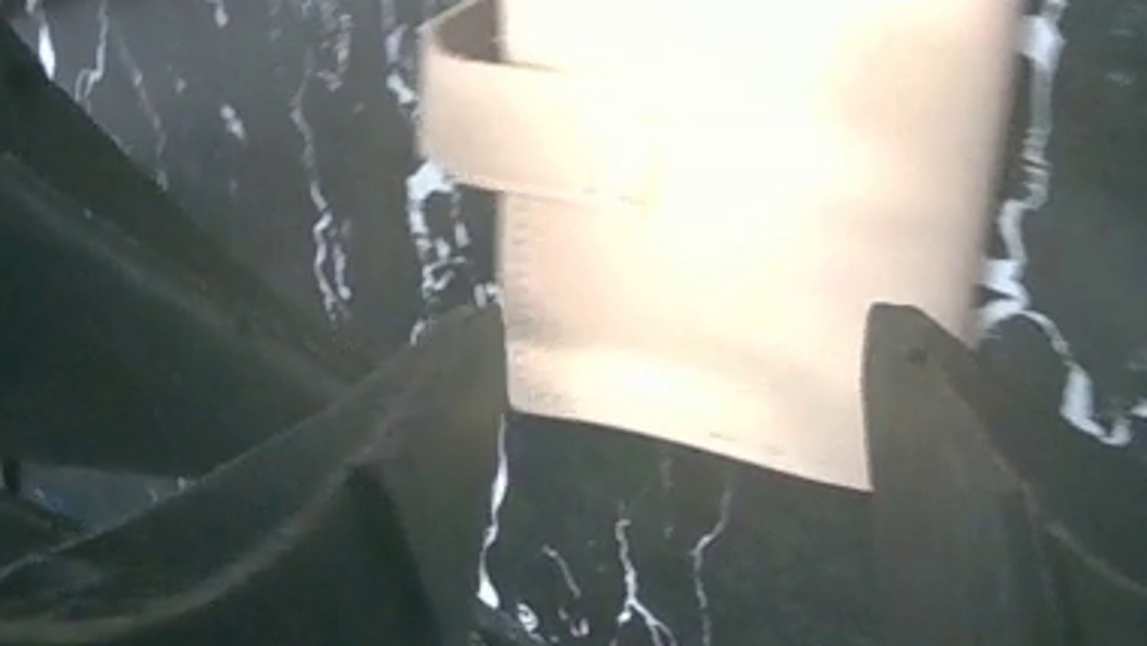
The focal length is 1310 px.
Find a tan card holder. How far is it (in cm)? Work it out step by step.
Position in the image: (719, 79)
Opposite edges: (423, 65), (993, 168)
Apparent size = √((993 − 423)² + (168 − 65)²) = 579 px
Real size ≈ 9.1 cm
Distance = focal length × real size ÷ apparent size = 1310 × 9.1 ÷ 579 = 20.6 cm
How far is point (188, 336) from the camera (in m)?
0.171
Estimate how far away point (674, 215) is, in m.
0.209
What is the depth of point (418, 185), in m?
0.292
